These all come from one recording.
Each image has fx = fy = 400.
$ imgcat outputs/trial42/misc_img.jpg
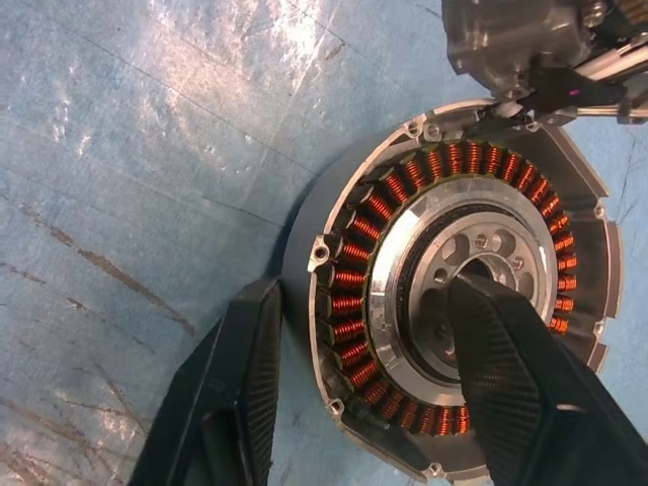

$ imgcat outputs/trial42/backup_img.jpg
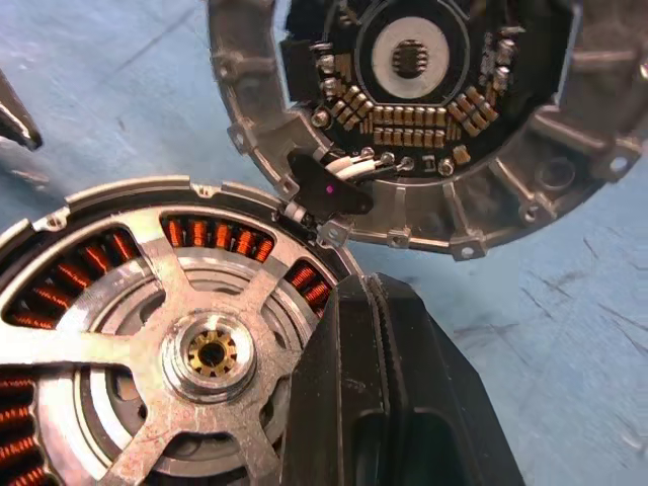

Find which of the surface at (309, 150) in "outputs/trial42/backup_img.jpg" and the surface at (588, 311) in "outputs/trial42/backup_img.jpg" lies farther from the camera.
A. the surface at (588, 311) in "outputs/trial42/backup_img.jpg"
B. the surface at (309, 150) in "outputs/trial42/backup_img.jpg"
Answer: A. the surface at (588, 311) in "outputs/trial42/backup_img.jpg"
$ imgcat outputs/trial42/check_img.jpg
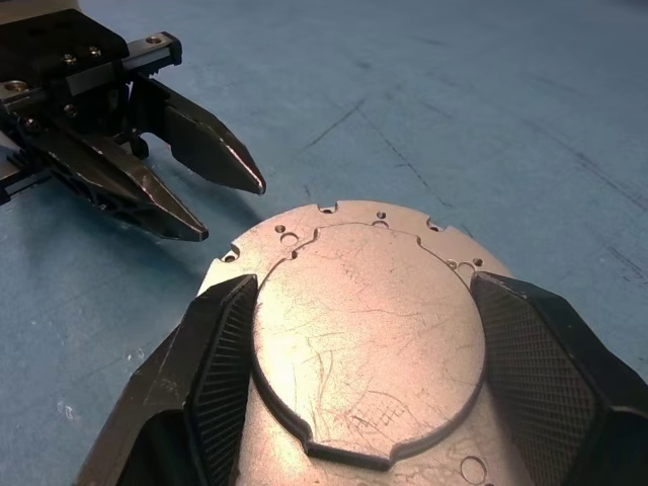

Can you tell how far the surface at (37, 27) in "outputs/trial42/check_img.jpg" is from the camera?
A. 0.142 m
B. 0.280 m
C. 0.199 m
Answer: A. 0.142 m
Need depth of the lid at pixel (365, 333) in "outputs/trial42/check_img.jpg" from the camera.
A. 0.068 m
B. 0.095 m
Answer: B. 0.095 m
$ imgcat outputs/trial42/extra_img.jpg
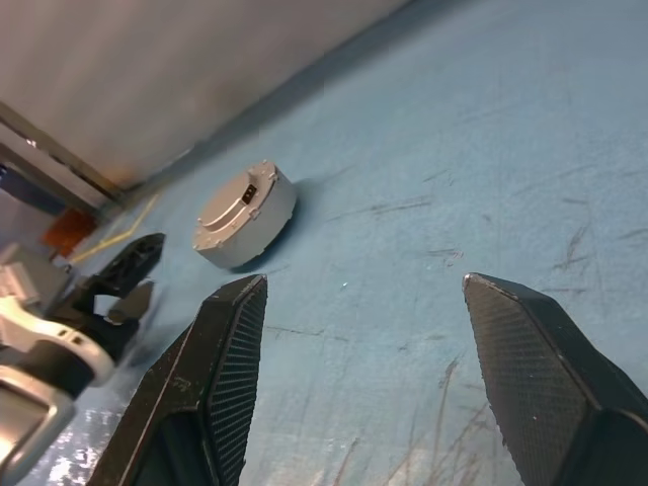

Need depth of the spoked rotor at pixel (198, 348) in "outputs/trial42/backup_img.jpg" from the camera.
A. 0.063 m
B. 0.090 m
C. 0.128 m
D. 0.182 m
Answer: B. 0.090 m
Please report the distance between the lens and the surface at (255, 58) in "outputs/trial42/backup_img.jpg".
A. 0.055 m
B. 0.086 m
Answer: B. 0.086 m
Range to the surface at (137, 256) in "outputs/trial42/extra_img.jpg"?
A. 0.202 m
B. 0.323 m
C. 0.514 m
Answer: B. 0.323 m
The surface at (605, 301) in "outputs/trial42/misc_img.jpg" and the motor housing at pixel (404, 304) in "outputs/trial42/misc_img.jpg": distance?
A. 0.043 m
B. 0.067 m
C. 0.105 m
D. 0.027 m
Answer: B. 0.067 m
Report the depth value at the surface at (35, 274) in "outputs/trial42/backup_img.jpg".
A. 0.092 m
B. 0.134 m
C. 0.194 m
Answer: A. 0.092 m
